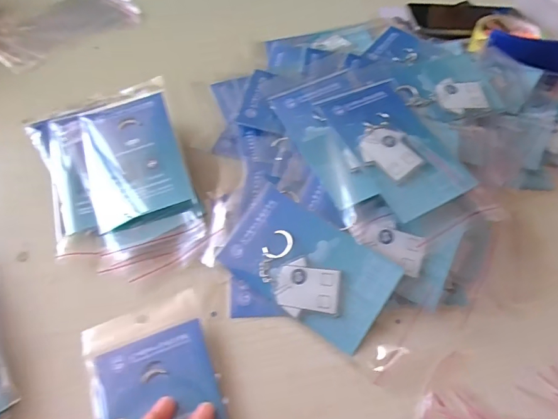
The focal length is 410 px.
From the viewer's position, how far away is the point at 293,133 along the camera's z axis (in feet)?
1.249

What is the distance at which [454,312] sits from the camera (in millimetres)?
327

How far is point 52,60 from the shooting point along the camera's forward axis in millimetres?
531

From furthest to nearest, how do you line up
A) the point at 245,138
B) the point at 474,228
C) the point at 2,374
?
the point at 245,138 > the point at 474,228 > the point at 2,374

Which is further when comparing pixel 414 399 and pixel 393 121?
pixel 393 121

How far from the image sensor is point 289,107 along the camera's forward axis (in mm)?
395

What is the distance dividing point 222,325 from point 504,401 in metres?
0.213

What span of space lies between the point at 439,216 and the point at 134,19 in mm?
507

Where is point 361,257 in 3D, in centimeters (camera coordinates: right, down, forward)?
(6.7, 3.9, 33.3)

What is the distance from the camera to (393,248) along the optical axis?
0.339 meters

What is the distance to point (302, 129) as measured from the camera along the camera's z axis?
14.93 inches

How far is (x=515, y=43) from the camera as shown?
1.539 feet

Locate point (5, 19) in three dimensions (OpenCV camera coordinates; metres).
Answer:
(-0.388, -0.269, 0.579)

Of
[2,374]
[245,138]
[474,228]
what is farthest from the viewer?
[245,138]

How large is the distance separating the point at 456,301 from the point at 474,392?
0.069 m

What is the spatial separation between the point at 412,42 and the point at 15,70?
1.628 ft

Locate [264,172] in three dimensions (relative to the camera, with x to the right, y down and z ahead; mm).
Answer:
(-13, -35, 379)

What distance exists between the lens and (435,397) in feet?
0.965

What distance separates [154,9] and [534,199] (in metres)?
0.557

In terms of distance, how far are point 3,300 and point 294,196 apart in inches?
9.94

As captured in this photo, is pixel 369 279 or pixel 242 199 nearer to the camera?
pixel 369 279

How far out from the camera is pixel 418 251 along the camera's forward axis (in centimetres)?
33.5
